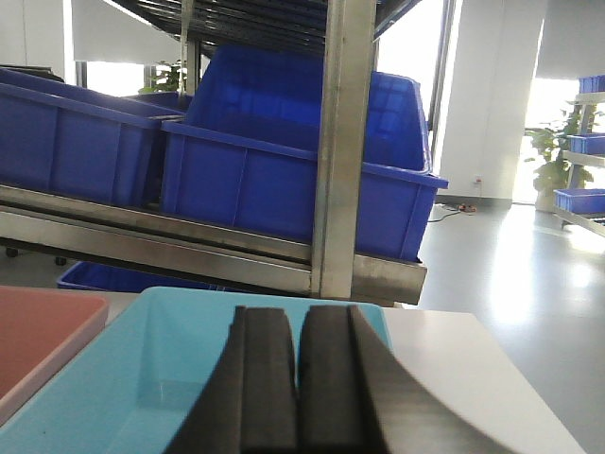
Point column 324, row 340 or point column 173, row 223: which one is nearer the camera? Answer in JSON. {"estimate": "point column 324, row 340"}
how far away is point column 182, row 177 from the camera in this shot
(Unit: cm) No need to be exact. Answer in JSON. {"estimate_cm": 80}
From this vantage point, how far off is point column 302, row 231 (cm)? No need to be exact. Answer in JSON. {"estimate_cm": 81}
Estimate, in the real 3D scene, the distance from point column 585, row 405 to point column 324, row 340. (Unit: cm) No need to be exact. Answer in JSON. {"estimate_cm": 207}
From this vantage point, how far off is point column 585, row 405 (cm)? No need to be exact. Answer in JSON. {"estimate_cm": 174}
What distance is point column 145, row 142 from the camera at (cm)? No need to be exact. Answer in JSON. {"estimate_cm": 80}
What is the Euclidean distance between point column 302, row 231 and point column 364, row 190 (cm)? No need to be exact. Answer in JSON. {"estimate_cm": 13}
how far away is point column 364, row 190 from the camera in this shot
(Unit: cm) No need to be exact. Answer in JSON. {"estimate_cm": 80}
